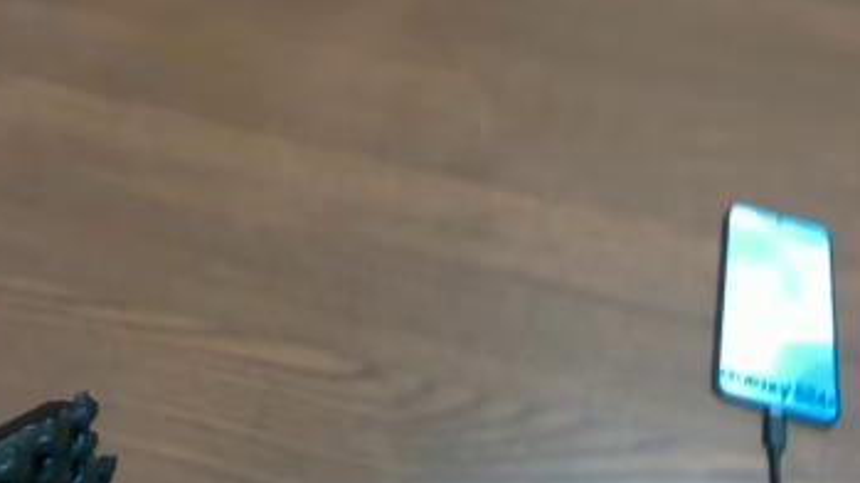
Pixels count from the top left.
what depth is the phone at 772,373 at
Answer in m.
0.492 m.
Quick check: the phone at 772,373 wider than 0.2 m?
No.
